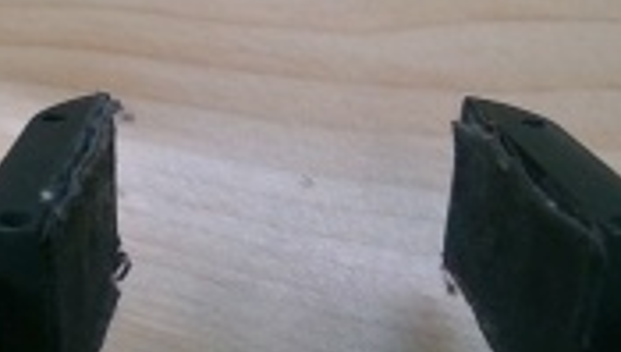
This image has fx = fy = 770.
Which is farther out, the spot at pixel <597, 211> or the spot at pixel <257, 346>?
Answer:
the spot at pixel <257, 346>
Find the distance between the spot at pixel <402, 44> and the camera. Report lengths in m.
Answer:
0.150 m
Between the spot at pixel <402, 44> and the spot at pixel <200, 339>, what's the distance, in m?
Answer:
0.068 m
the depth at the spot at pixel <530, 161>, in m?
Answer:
0.089 m
